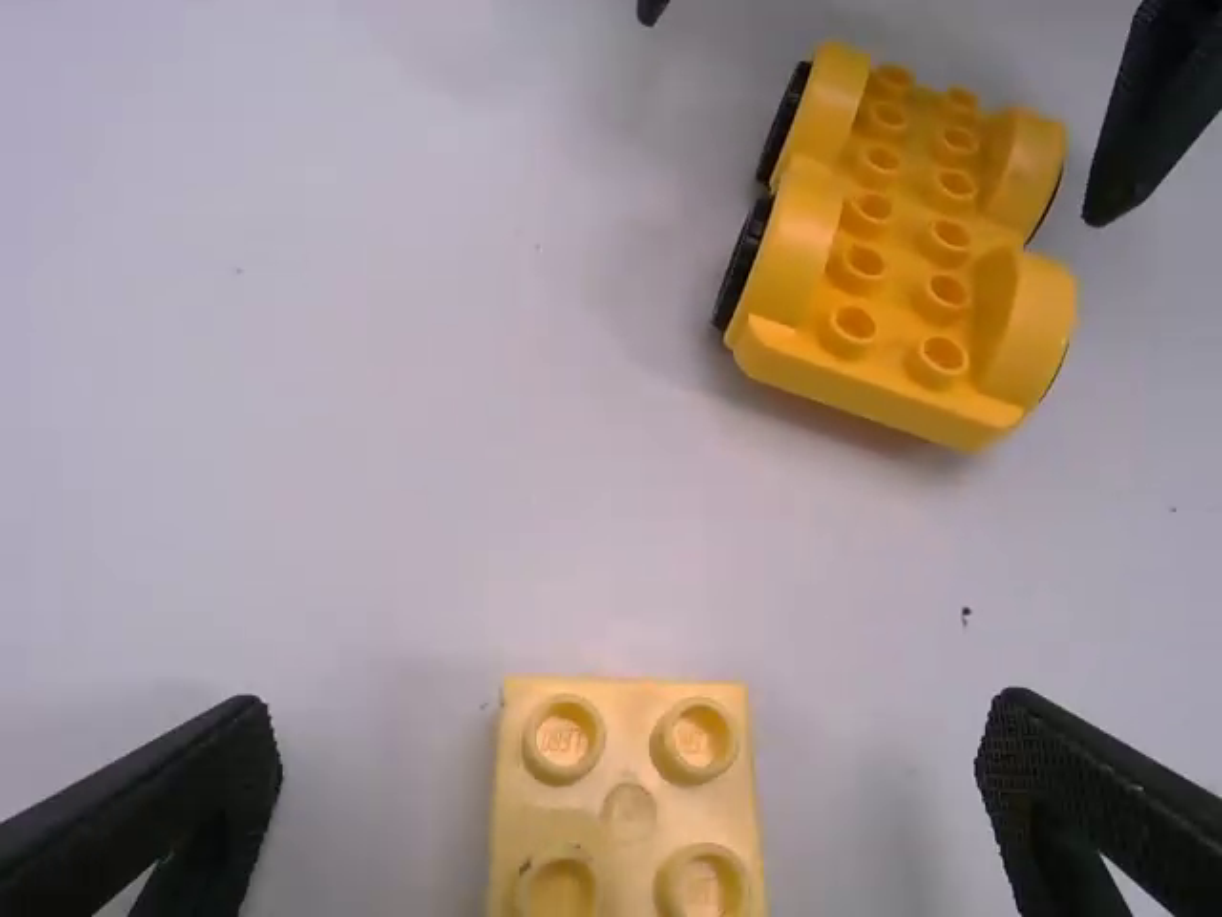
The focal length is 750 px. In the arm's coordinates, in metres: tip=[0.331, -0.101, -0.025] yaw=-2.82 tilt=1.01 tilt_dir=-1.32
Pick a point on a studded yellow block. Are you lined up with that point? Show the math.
Studded yellow block: at (625, 778)
Where the gripper would land if lowered vertically: (631, 736)
Offset right in the picture ≈ -0.002 m
Offset up in the picture ≈ -0.005 m
Picture right, in the arm's axes = (cos(yaw), sin(yaw)) = (cos(-2.82), sin(-2.82)) = (-0.949, -0.316)
Picture up, in the arm's axes = (-sin(yaw), cos(yaw)) = (0.316, -0.949)
Move = offset right · picture right + offset up · picture up = -0.002 · (-0.949, -0.316) + (-0.005) · (0.316, -0.949) = (0.000, 0.005) m
Goal = tip + move = (0.331, -0.101) + (0.000, 0.005) = (0.331, -0.096) m
Distance to move = √(0.000² + 0.005²) = 0.005 m
Lined up (within 0.02 m)? 0.005 < 0.02, so yes
